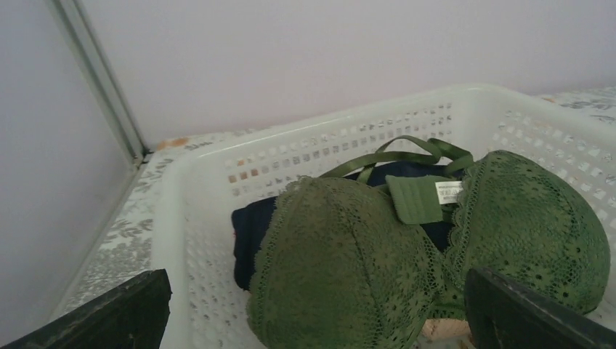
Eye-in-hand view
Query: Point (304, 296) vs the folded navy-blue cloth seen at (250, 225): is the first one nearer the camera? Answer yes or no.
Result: yes
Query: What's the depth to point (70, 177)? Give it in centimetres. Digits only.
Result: 38.7
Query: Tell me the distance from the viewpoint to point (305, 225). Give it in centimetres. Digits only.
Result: 19.0
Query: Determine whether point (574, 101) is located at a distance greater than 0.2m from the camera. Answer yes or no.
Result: yes
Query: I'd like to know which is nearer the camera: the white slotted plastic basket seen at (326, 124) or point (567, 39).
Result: white slotted plastic basket seen at (326, 124)
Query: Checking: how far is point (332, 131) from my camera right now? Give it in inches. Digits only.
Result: 11.9
